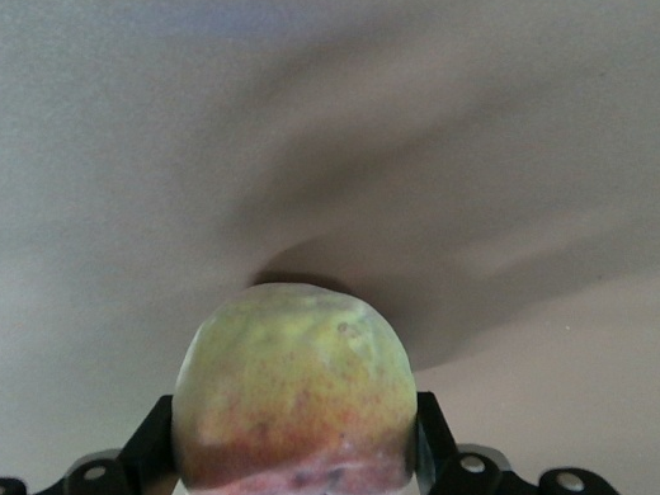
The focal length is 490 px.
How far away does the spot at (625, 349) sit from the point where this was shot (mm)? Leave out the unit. 181
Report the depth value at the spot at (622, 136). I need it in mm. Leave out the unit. 125
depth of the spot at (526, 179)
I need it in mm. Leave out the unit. 135
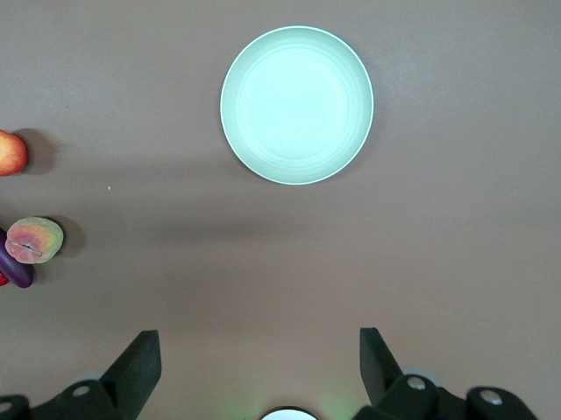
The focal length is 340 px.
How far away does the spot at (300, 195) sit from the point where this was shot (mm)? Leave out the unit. 557
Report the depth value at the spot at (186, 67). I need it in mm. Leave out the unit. 515
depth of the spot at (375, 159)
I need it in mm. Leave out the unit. 533
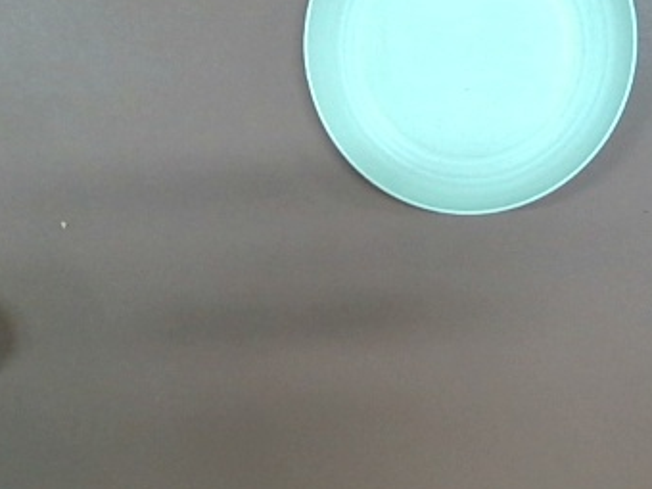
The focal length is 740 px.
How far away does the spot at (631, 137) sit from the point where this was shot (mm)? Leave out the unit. 507
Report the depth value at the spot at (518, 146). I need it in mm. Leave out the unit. 521
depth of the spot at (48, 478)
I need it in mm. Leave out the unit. 683
